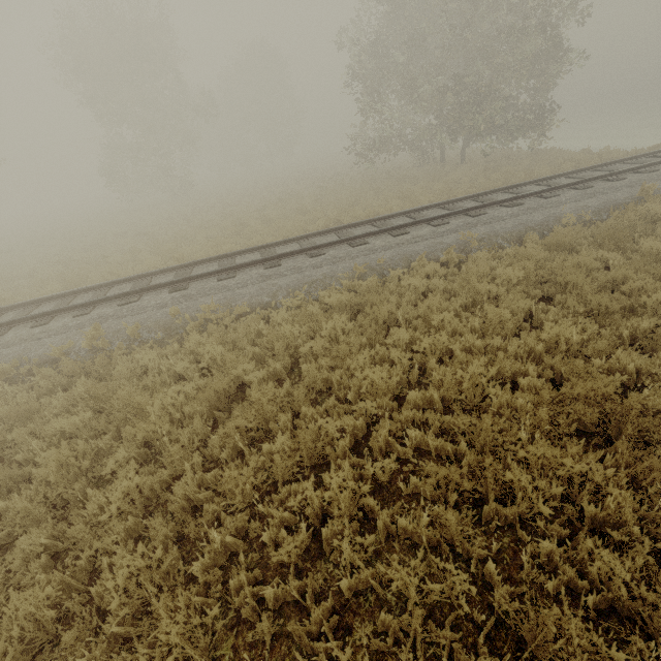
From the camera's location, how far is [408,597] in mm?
3080

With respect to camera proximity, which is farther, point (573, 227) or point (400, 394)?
point (573, 227)

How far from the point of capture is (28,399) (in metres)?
6.68

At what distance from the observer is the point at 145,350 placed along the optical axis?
776 centimetres

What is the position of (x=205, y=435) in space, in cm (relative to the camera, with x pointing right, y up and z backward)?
(-201, -168, -529)

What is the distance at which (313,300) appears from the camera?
8.59m

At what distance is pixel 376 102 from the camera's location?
18.8 m

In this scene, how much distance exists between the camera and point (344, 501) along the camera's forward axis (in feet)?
11.8

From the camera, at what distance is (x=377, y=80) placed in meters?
18.9

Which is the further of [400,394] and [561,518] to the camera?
[400,394]

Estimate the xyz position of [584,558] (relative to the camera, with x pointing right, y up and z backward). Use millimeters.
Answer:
(2263, -2032, -2949)

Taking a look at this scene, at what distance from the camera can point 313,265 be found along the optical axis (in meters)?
9.66

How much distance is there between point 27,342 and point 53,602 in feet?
24.7

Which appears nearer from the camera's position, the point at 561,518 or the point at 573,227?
the point at 561,518

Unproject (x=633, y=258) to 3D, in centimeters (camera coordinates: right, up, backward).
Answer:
(664, 157, -724)

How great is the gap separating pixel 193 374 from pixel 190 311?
245 centimetres

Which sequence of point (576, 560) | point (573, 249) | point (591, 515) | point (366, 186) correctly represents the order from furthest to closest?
point (366, 186) → point (573, 249) → point (591, 515) → point (576, 560)

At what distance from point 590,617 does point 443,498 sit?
145 centimetres

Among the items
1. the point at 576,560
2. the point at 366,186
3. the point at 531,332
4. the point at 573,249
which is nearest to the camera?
the point at 576,560

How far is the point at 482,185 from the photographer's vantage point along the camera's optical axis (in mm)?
16297
